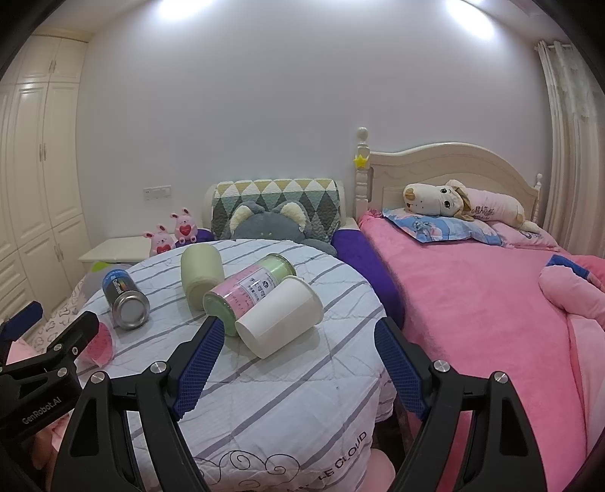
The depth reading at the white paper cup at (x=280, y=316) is 0.24 m.
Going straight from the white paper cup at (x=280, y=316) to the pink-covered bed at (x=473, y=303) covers 0.60 m.
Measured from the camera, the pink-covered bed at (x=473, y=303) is 0.53 m away.
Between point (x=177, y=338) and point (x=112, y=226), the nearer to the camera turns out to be point (x=177, y=338).
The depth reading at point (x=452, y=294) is 0.58 m.
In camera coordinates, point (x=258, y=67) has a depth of 0.96 m.
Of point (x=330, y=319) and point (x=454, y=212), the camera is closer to point (x=330, y=319).
